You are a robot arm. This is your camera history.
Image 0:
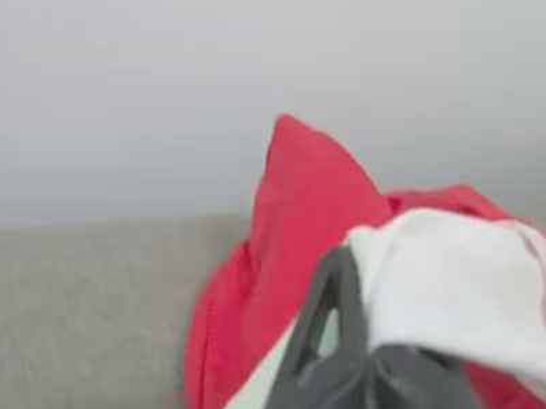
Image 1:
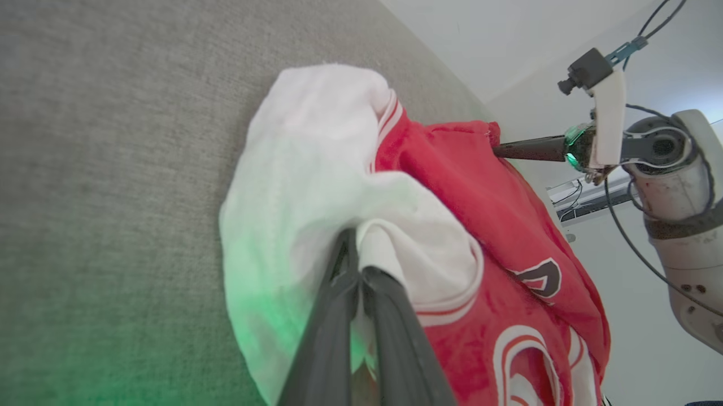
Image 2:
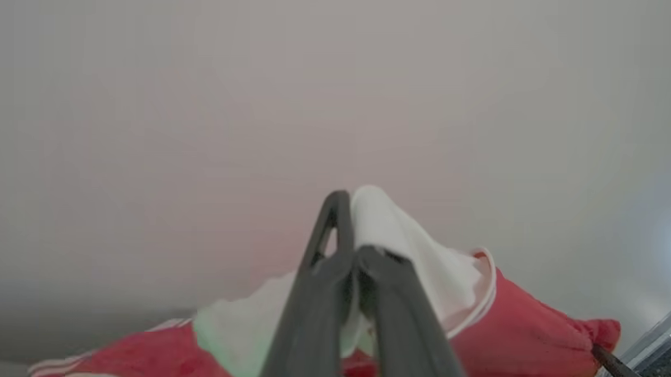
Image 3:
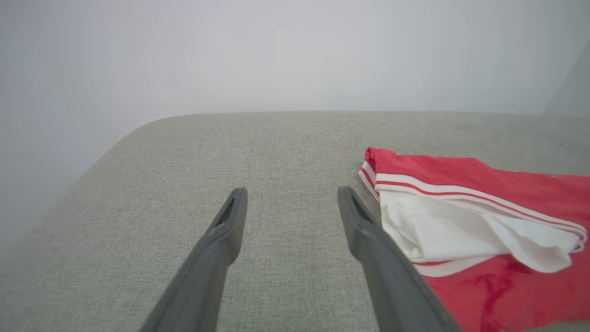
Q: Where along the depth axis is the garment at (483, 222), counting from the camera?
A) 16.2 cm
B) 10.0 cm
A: A) 16.2 cm
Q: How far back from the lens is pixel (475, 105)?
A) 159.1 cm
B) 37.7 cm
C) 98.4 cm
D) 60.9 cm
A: D) 60.9 cm
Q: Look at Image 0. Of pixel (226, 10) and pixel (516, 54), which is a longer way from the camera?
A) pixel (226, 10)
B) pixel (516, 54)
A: B) pixel (516, 54)
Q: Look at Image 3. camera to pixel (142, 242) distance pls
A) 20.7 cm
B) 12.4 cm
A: A) 20.7 cm
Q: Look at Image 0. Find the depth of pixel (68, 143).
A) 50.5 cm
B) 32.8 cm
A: A) 50.5 cm
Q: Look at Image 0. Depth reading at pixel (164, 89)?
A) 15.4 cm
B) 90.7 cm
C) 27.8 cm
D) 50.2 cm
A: D) 50.2 cm
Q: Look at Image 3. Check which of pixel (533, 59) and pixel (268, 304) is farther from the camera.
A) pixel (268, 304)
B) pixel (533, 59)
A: B) pixel (533, 59)
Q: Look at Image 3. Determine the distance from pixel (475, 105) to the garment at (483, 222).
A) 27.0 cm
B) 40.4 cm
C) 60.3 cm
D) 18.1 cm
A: C) 60.3 cm
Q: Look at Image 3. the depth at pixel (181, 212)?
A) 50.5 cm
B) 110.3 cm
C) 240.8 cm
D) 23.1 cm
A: D) 23.1 cm
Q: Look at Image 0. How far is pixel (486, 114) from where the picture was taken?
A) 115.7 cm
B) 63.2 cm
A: B) 63.2 cm
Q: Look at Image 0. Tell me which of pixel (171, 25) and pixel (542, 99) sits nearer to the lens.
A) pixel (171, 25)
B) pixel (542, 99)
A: A) pixel (171, 25)
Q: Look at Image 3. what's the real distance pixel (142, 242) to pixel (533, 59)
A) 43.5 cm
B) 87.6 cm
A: B) 87.6 cm
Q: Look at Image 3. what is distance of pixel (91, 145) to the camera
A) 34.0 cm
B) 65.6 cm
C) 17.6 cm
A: B) 65.6 cm
